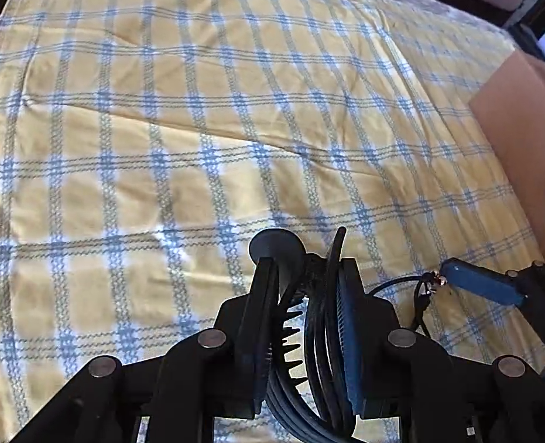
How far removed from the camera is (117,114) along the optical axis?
187 mm

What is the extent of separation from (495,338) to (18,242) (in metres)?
0.292

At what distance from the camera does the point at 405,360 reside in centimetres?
7.0

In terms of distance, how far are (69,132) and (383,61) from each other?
10.47 inches

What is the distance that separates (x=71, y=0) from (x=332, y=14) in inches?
9.30

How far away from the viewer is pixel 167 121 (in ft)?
0.646

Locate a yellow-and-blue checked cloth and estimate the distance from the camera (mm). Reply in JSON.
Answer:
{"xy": [168, 106], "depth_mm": 201}

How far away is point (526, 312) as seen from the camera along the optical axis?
17.2cm

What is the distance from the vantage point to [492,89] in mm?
294

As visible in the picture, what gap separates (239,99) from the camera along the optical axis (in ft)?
0.727

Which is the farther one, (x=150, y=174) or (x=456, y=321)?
(x=456, y=321)

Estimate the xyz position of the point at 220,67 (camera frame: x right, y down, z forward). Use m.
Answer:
(-0.037, -0.104, 0.228)

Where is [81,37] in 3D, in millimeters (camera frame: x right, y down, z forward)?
(-134, -120, 199)

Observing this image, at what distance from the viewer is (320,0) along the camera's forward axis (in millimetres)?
304

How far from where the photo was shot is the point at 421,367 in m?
0.067

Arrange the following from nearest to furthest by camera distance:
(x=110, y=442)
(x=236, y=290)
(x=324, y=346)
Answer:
1. (x=110, y=442)
2. (x=324, y=346)
3. (x=236, y=290)

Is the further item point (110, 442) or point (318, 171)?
point (318, 171)

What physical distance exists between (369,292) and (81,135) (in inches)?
7.15
